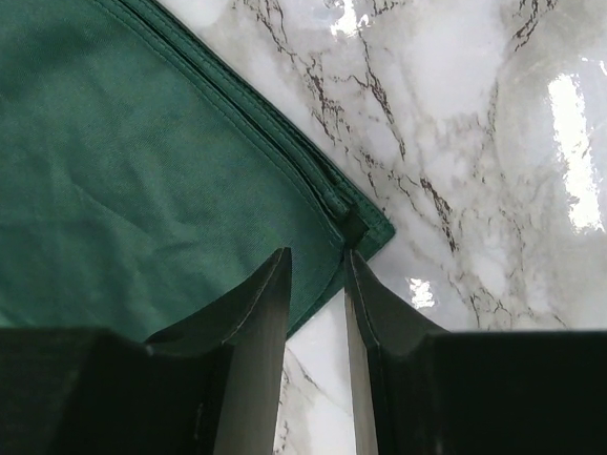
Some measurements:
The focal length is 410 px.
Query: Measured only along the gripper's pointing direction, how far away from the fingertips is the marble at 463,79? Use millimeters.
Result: 42
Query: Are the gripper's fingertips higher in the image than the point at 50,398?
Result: yes
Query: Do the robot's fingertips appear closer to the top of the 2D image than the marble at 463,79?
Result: no
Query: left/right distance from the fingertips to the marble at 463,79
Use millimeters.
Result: right by 51
